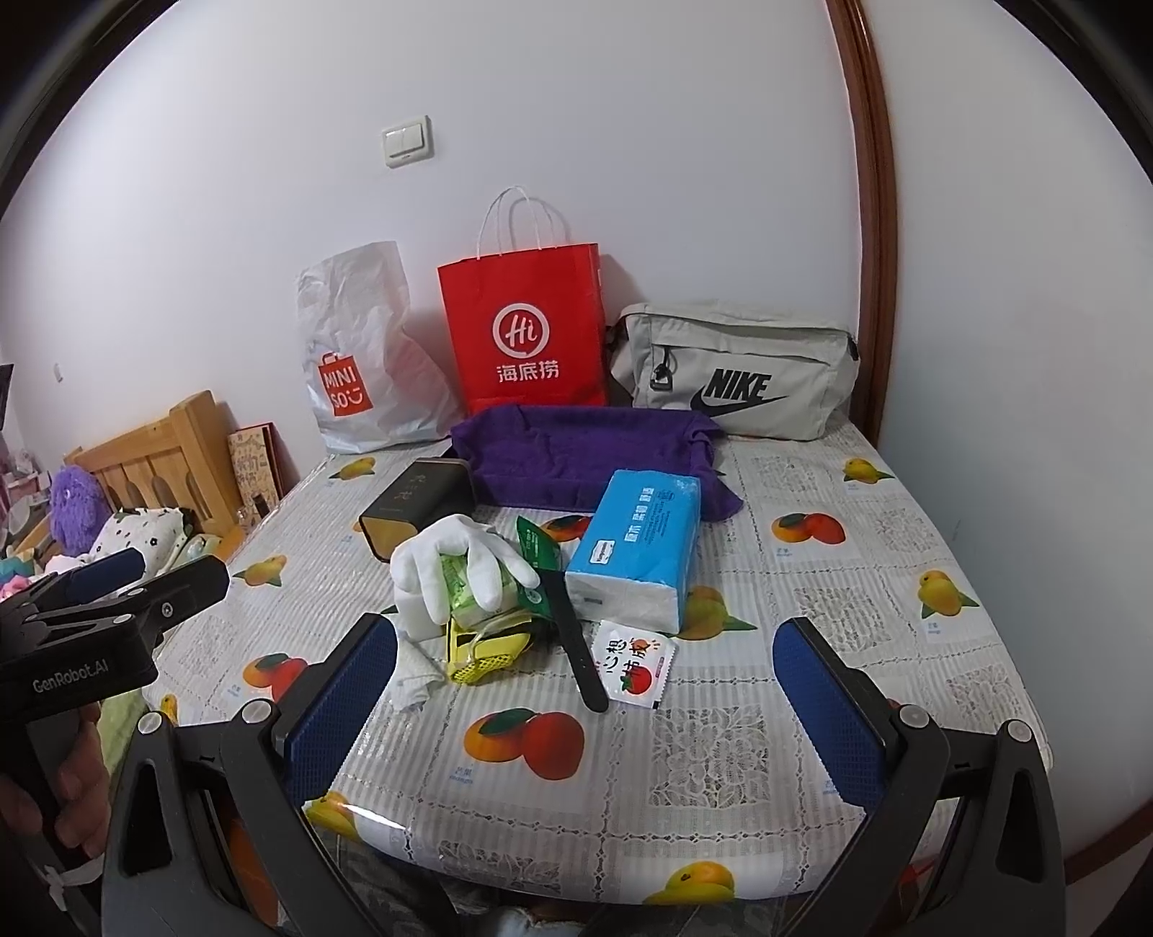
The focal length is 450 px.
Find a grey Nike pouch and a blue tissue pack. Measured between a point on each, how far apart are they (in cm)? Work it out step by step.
Grey Nike pouch: pixel (758, 372), depth ≈ 57.0 cm
Blue tissue pack: pixel (626, 574), depth ≈ 32.7 cm
Gap in the image plane ≈ 30.8 cm
Depth gap = 57.0 - 32.7 = 24.3 cm
Distance = √(gap in the image plane² + depth gap²) = √(30.8² + 24.3²) = 39.2 cm
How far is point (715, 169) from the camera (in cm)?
56.9
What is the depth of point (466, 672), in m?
0.299
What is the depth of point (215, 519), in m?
0.862
